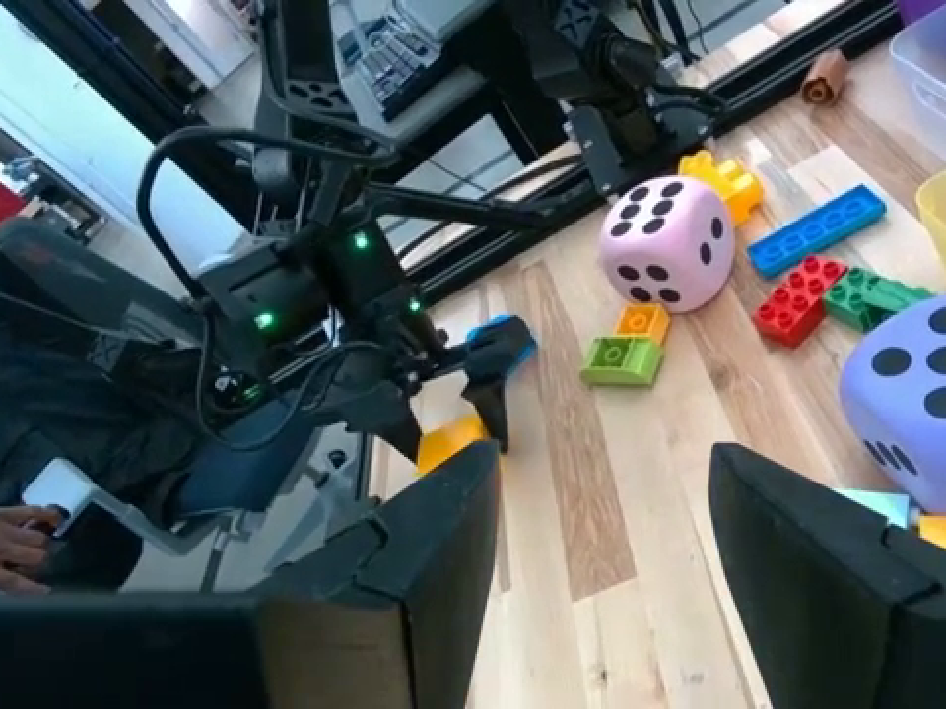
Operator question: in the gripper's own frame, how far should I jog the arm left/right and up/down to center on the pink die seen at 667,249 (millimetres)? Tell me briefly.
Move 74 mm to the right and 33 mm down.

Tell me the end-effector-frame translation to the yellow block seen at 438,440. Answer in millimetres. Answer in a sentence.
You'd move 100 mm to the left, 187 mm down and 363 mm forward.

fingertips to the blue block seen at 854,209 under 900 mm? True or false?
true

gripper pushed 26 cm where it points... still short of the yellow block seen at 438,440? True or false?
true

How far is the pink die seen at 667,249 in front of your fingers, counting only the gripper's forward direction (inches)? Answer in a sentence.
Along the tool axis, the pink die seen at 667,249 sits beyond the tool tip by 14.3 in.

